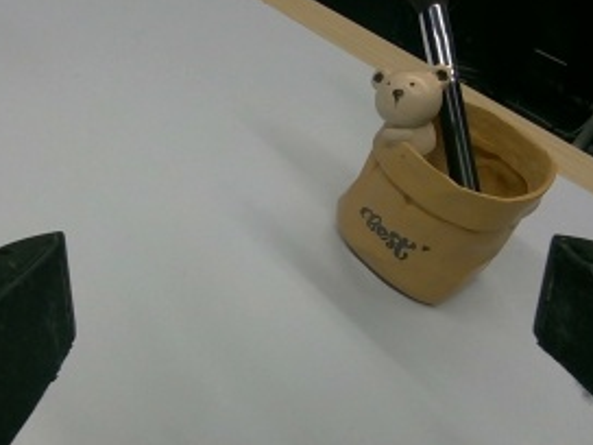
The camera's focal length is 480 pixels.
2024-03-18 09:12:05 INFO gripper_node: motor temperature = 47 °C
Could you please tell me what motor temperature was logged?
The logged motor temperature was 47 °C.
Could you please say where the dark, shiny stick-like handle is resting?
In the tan container, beside the bear
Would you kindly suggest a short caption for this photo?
Bear-decorated holder on a white table
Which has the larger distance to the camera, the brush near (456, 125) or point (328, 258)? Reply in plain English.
Point (328, 258), by depth.
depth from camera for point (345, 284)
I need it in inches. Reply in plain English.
Somewhere near 9.7in.
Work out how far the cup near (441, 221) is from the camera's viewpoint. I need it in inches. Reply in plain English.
The camera is 8.2in from the cup near (441, 221).
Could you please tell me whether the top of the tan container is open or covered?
It is open
